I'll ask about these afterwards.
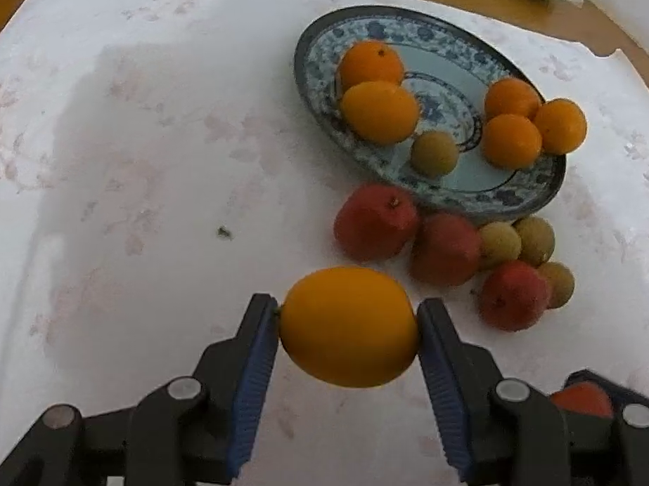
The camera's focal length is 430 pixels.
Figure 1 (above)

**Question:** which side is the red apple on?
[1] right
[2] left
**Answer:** 1

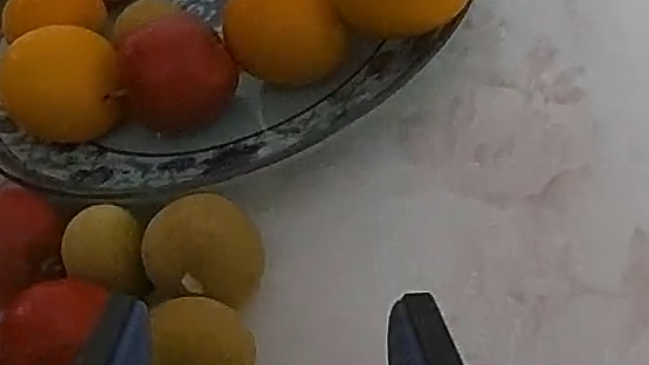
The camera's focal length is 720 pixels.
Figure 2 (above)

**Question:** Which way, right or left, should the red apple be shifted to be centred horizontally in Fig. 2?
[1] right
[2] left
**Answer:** 1

